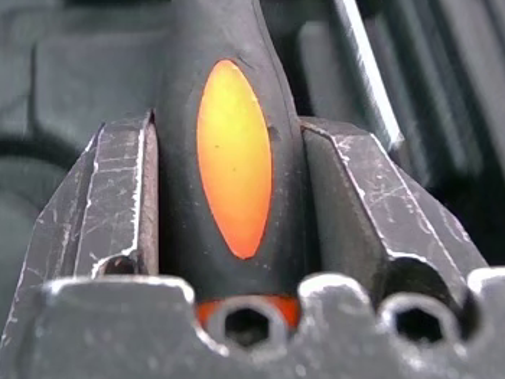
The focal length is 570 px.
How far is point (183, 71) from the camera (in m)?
0.090
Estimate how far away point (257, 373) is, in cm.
4.2
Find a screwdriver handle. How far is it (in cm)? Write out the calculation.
Position in the image: (227, 124)
Opposite edges: (158, 105), (292, 99)
Size in the image = sqrt((292 - 158)^2 + (105 - 99)^2) = 134 px
Physical size: about 2.1 cm
Depth = focal length * physical size / size in the image = 570 * 2.1 / 134 = 8.9 cm
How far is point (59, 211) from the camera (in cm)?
7.0
